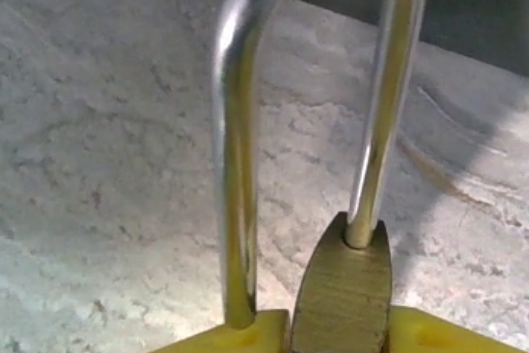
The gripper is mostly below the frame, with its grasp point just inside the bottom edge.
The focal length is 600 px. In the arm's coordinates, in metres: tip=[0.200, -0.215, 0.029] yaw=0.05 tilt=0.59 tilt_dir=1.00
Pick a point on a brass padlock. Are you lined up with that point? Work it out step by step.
Brass padlock: pixel (341, 308)
Spot straight below the gripper: (322, 338)
Error right in the picture ≈ -0.002 m
Error up in the picture ≈ 0.008 m
Picture right, in the arm's axes = (cos(yaw), sin(yaw)) = (cos(0.05), sin(0.05)) = (0.999, 0.050)
Picture up, in the arm's axes = (-sin(yaw), cos(yaw)) = (-0.050, 0.999)
Move = error right * picture right + error up * picture up = -0.002 * (0.999, 0.050) + 0.008 * (-0.050, 0.999) = (-0.002, 0.008) m
New position = tip + move = (0.200, -0.215) + (-0.002, 0.008) = (0.198, -0.207) m
Length of the move = sqrt((-0.002)^2 + 0.008^2) = 0.008 m
Lined up (within 0.02 m)? 0.008 < 0.02, so yes
